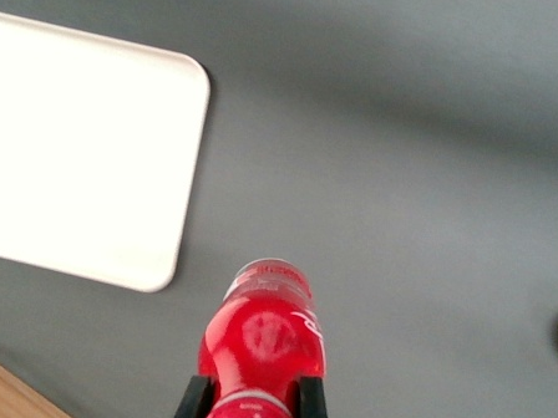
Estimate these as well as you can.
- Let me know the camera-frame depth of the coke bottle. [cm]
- 11.8 cm
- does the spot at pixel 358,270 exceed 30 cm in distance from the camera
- Yes
